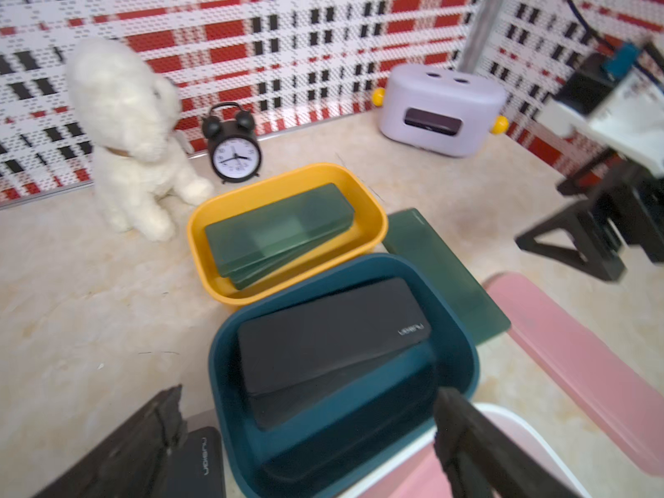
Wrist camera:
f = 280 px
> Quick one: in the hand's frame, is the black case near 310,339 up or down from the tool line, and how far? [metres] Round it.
It's 0.12 m down.
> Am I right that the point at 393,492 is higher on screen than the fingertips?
No.
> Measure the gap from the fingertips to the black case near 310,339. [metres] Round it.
I estimate 0.19 m.
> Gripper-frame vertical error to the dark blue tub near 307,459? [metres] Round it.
Shift 0.20 m down.
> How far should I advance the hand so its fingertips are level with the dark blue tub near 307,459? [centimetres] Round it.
It's 9 cm.
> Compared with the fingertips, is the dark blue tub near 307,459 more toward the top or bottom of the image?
The dark blue tub near 307,459 is nearer the bottom of the image than the fingertips.
